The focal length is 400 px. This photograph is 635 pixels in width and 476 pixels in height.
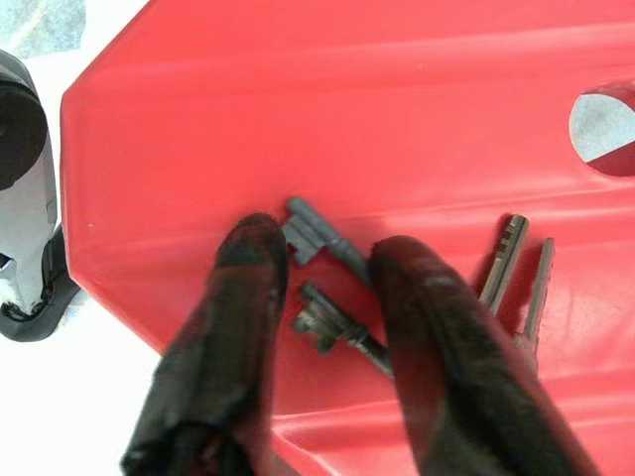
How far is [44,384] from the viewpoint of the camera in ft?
1.725

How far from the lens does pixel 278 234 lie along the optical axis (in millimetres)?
92

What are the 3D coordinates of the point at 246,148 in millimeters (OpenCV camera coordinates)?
(-18, -24, 111)

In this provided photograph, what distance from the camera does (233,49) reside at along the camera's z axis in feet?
0.370

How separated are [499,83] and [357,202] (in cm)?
5.6

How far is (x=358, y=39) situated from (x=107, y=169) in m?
0.080

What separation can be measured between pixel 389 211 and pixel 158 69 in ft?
0.249

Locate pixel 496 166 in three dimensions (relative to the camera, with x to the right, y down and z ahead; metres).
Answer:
(0.052, -0.019, 0.111)

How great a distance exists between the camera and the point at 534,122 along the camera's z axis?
0.113 metres

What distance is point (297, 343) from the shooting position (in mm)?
104

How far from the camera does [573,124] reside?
119mm

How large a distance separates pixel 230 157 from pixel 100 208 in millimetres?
37

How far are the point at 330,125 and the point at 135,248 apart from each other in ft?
0.211

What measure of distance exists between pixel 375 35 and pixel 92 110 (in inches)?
3.24

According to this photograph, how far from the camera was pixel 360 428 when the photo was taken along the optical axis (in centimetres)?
9.8

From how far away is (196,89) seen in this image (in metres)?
0.112

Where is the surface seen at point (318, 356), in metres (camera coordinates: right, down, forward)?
(0.002, 0.032, 0.104)

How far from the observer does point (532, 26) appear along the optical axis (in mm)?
116
